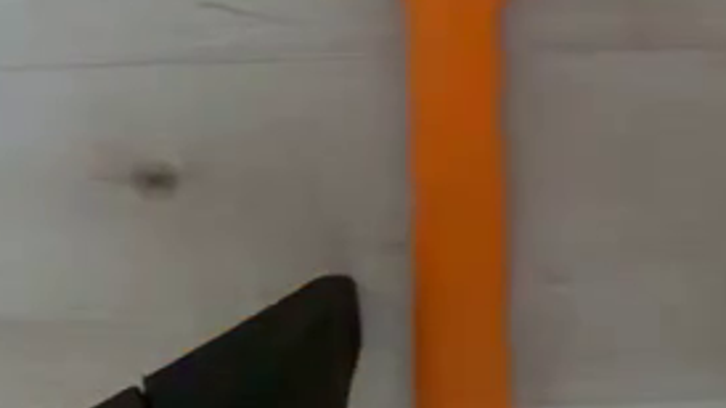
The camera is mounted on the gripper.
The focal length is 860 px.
- Need depth of point x=465, y=324 from the camera. A rough figure will do. Reply in plain English.
- Maybe 10 cm.
- Estimate the camera's range to point x=19, y=308. A rough figure will do. Reply in plain English.
- That's 11 cm.
- Tell me how far into the scene point x=396, y=184 sits, measured from the camera. A rough figure will do. Reply in plain English.
- Roughly 10 cm.
- Say the depth of the orange spatula seen at x=462, y=67. A rough figure will do. Reply in plain English.
- 9 cm from the camera.
